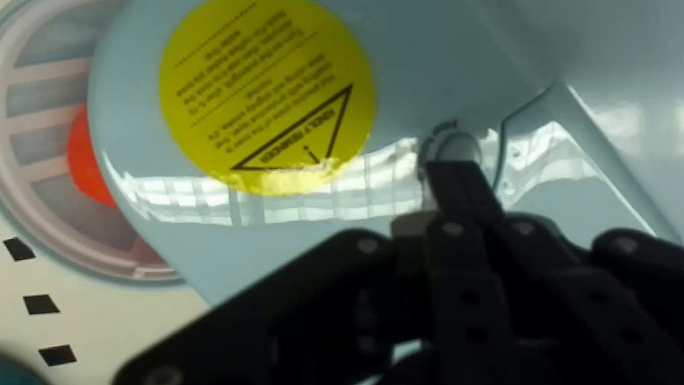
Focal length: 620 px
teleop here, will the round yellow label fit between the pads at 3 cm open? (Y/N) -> N
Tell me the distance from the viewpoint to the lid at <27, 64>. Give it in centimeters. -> 21.2 cm
